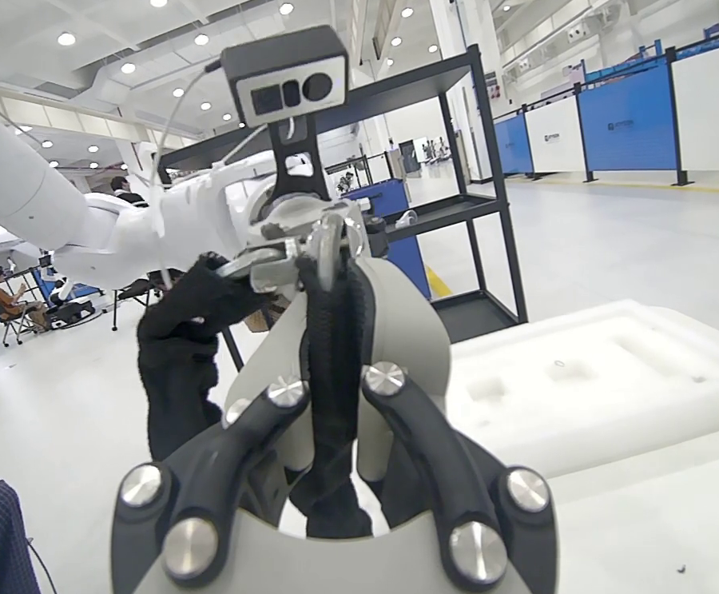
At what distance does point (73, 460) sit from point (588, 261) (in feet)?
9.773

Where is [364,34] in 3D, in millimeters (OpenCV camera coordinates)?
(35, -3941, 5588)

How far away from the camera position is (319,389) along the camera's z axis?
0.110 metres

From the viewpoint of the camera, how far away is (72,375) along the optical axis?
9.045 ft

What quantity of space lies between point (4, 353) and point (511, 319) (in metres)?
4.978

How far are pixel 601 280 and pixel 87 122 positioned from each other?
21.873ft

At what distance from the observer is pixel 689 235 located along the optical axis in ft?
7.752

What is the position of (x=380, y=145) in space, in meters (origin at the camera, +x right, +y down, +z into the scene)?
(0.224, -2.008, 5.065)

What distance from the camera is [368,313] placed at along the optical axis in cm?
10.1

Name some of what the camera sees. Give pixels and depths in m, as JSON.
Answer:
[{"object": "black fabric sleeve", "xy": [331, 360], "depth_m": 0.105}]

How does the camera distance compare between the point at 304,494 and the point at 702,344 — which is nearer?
the point at 304,494

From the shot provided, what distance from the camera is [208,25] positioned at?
5050 mm

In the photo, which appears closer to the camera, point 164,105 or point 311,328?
point 311,328

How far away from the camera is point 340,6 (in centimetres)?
553.1

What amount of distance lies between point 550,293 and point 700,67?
247.3 cm

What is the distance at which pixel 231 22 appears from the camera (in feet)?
16.815

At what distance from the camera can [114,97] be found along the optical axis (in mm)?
5482

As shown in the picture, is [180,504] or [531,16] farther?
[531,16]
